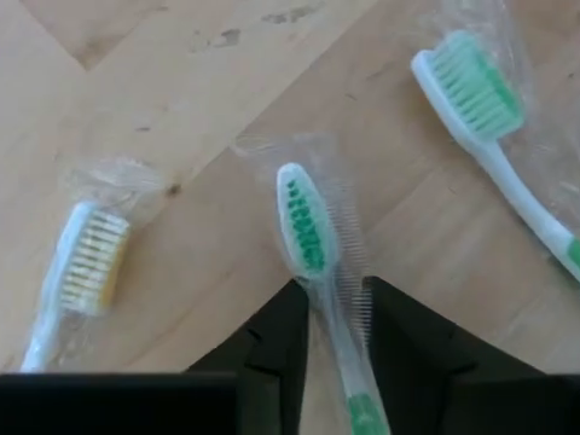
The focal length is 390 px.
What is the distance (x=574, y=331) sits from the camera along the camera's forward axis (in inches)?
4.16

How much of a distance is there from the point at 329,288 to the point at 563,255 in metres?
0.07

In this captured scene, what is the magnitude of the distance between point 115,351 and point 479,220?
0.11 m

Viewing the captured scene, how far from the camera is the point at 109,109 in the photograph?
0.12 metres

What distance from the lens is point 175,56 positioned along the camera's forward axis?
0.12 m

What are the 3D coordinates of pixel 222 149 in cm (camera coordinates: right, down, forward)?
(-1.9, -2.0, 11.3)

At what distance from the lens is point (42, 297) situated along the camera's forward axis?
109mm

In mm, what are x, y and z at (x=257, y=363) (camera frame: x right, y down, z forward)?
(-5, 23, 61)

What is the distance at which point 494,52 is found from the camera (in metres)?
0.11

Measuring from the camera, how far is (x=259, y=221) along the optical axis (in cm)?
11.1

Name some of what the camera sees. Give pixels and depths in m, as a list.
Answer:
- wrapped green toothbrush (324, 272): 0.103 m

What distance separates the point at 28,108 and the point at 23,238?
0.127ft

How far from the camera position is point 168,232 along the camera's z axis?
113 millimetres

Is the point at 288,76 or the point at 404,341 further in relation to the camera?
the point at 288,76

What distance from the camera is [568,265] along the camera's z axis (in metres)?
0.10

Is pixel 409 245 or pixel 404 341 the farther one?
pixel 409 245

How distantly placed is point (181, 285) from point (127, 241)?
20 mm
